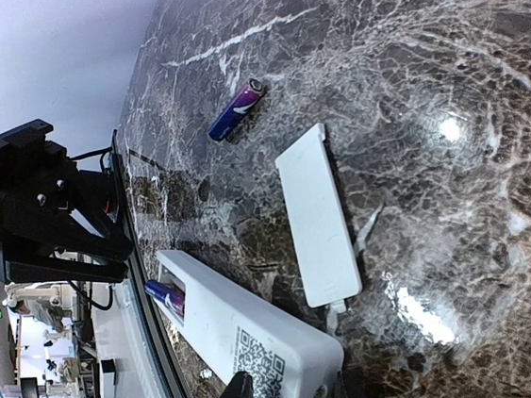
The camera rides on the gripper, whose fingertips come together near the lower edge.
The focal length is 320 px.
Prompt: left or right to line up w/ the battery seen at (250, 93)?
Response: left

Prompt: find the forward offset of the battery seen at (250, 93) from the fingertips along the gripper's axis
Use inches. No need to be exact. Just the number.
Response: 4

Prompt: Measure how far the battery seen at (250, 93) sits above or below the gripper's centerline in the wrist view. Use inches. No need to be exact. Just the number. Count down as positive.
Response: -3

